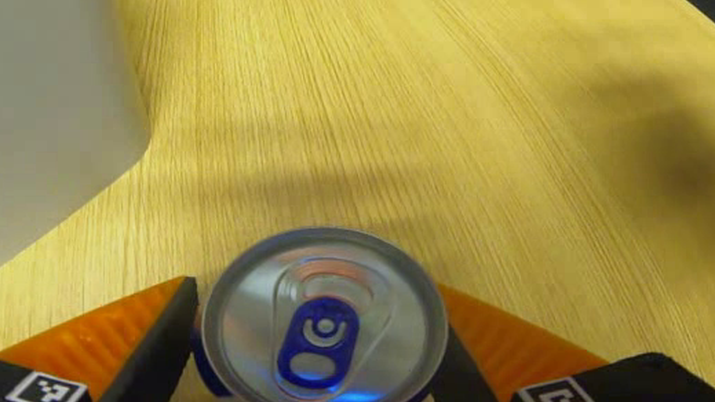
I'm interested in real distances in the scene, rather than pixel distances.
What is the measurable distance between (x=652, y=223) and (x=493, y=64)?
182mm

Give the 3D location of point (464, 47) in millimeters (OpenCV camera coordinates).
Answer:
(88, -133, 322)

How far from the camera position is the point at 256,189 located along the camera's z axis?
229 millimetres

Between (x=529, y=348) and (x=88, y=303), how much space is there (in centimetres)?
19.0

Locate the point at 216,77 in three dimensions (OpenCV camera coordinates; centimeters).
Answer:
(-9.4, -9.2, 27.3)

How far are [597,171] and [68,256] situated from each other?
1.055 feet

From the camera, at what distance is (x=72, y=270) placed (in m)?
0.190

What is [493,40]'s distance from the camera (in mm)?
334

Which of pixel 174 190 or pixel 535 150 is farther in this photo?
pixel 535 150

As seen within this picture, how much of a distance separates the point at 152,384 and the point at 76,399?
1.28 inches

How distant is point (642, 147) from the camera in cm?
28.5

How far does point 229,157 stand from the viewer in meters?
0.239

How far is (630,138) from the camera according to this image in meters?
0.289

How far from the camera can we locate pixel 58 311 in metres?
0.178

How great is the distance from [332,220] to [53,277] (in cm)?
15.1

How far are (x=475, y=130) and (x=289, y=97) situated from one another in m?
0.122

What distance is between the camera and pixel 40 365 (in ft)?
0.274

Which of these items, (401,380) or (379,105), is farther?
(379,105)

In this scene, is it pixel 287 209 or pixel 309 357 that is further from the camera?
pixel 287 209

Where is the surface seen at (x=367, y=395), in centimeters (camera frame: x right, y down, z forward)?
(0.4, 5.9, 10.7)

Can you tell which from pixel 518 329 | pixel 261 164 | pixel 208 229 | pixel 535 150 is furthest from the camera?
pixel 535 150

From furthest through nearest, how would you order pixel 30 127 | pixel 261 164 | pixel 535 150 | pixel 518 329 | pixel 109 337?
pixel 535 150
pixel 261 164
pixel 30 127
pixel 518 329
pixel 109 337

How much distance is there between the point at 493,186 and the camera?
24.9cm
